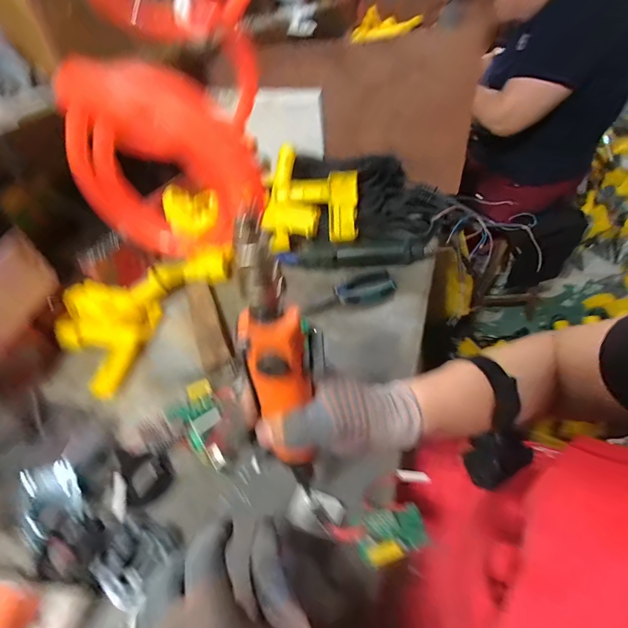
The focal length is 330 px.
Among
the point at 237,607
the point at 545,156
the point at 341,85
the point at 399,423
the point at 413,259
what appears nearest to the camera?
the point at 237,607

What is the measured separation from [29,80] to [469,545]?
0.741 m

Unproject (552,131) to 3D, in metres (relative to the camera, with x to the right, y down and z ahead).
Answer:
(0.667, -0.511, 0.934)

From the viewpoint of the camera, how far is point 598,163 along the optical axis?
150.6 cm

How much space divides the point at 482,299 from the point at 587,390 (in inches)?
47.89

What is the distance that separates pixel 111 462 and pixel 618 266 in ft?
6.572

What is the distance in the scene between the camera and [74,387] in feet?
1.582

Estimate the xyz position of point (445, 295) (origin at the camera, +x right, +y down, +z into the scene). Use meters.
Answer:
(0.356, -0.049, 0.909)

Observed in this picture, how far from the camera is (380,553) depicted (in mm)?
287

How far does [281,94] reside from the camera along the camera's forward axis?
2.096 feet

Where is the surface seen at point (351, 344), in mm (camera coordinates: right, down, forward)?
(53, 43, 466)

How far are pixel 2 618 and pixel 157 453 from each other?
154mm

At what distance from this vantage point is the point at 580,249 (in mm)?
1653

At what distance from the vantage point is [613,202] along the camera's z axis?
158.3 cm

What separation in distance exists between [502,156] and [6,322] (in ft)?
4.057

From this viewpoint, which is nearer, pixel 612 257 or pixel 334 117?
pixel 334 117

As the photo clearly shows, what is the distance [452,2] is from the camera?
850 millimetres

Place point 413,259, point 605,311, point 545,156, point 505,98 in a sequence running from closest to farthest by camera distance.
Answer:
1. point 413,259
2. point 505,98
3. point 545,156
4. point 605,311

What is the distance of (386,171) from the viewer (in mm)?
609

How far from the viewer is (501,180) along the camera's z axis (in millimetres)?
1102

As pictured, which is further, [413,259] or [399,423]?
[413,259]

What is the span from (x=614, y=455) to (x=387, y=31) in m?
1.492
